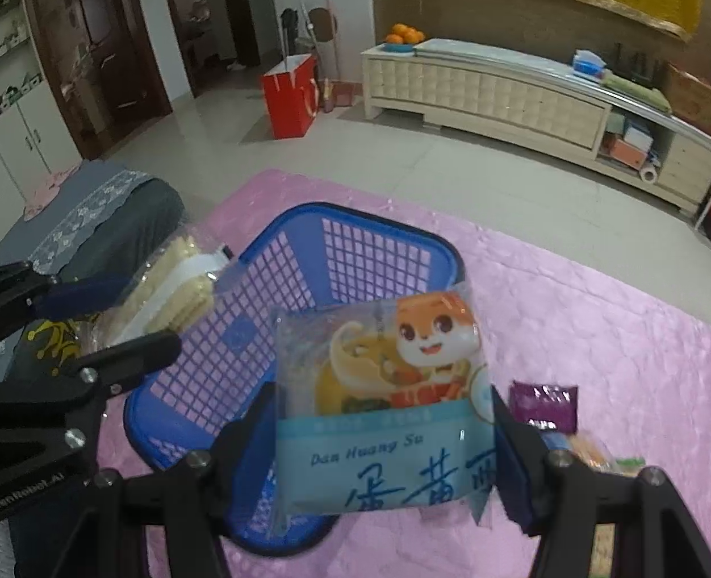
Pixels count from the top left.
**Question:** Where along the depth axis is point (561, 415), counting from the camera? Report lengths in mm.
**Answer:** 283mm

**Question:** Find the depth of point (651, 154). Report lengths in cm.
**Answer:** 100.8cm

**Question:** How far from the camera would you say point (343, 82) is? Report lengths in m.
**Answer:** 1.870m

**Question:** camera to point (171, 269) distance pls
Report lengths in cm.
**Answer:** 13.6cm

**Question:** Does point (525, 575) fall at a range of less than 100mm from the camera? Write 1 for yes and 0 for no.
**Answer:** 0

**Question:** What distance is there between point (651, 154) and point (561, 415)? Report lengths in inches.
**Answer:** 57.9in

